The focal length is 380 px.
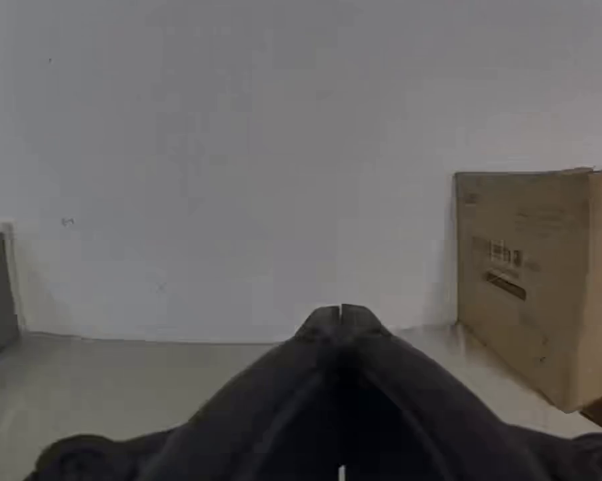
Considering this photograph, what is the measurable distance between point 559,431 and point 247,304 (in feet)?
2.953

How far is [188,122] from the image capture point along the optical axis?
3.533ft

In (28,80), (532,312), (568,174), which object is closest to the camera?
(568,174)

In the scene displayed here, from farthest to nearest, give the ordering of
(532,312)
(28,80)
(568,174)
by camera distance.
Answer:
1. (28,80)
2. (532,312)
3. (568,174)

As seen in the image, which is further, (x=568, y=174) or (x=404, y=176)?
(x=404, y=176)

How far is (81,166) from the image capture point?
3.578 feet

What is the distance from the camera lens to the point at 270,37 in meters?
1.033

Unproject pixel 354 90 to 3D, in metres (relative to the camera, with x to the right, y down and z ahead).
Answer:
(0.159, -0.450, 1.068)

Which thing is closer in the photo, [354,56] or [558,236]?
[558,236]

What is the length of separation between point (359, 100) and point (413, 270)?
1.836 feet

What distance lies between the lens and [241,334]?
3.902ft

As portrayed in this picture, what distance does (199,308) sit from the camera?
1.173 meters

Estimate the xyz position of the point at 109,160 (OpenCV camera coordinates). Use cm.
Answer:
(-61.2, -22.6, 109.0)

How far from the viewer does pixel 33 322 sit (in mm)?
1164

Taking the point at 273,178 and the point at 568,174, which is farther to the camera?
the point at 273,178

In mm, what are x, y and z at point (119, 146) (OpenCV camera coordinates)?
(-575, -270, 1084)

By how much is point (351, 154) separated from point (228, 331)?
67.1cm

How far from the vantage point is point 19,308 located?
113.9 centimetres

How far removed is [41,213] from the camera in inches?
43.68

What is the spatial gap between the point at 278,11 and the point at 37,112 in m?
0.891

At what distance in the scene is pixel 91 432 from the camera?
26.38 inches

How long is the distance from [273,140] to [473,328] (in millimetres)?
835

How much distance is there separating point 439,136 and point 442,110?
83 mm
